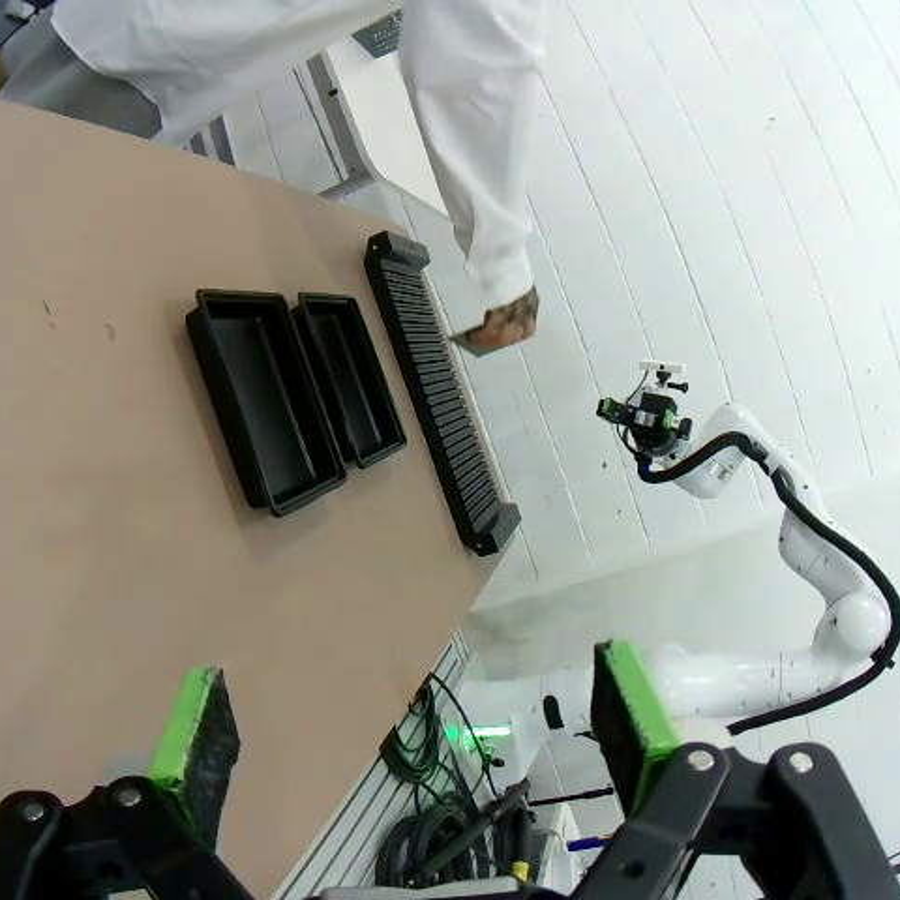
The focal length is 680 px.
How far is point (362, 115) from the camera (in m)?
1.153
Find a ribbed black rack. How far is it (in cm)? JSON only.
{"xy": [484, 520], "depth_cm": 97.0}
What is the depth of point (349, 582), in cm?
63.2
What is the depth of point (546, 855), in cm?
110.2
